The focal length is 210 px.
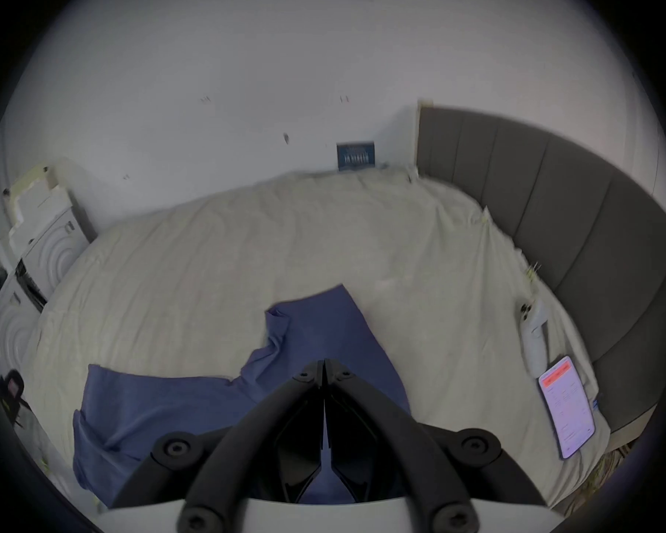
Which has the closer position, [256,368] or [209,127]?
[256,368]

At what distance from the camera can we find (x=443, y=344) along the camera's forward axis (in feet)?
0.83

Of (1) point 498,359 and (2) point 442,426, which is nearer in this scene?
(2) point 442,426

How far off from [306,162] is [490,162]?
0.76 m

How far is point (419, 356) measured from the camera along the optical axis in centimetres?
24.9

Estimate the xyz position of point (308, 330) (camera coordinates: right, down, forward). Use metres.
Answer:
(-0.035, 0.091, 0.288)

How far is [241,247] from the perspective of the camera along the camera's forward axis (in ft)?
1.52

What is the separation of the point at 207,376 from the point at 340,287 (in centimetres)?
25.6

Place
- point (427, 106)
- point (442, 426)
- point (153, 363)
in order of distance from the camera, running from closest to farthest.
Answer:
point (442, 426) < point (153, 363) < point (427, 106)

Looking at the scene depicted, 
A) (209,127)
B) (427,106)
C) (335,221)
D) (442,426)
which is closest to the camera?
(442,426)

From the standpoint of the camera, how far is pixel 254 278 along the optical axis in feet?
1.26

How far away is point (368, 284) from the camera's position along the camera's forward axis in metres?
0.35

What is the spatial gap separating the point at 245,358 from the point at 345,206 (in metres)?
0.45

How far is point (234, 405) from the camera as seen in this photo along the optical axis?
21.3 centimetres

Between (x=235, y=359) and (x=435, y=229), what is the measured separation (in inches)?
18.22

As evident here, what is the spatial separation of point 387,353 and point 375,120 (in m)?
0.94

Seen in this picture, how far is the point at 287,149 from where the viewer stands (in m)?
0.84

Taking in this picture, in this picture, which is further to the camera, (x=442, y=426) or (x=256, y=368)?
(x=256, y=368)

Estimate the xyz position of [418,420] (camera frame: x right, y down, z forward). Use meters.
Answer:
(0.103, 0.181, 0.192)

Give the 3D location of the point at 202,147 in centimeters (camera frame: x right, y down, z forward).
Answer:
(-60.6, -56.5, 76.0)

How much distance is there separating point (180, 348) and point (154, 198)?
3.549ft

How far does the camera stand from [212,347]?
28.0 cm

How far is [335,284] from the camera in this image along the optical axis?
354 millimetres
